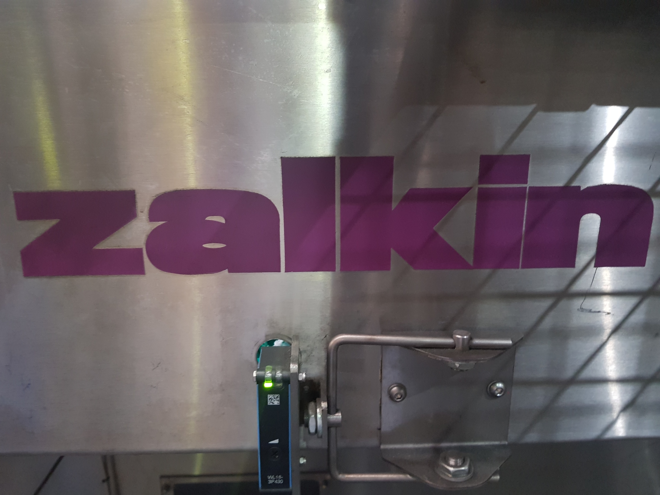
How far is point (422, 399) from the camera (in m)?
0.248
